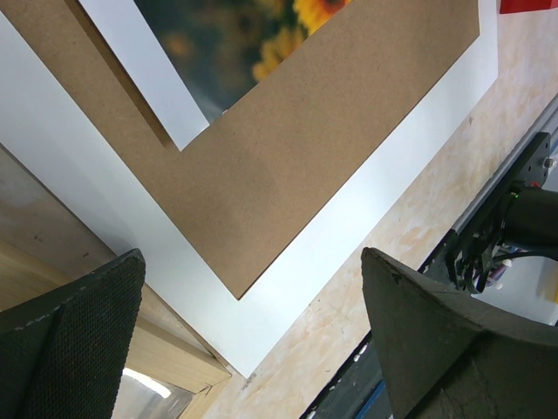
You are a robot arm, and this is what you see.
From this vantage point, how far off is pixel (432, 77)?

around 25.6 centimeters

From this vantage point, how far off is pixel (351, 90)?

around 20.6 centimeters

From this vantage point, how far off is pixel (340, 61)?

around 19.5 centimeters

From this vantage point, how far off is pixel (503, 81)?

around 33.5 centimeters

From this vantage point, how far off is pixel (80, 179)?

around 12.6 centimeters

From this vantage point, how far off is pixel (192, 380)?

around 17.2 centimeters

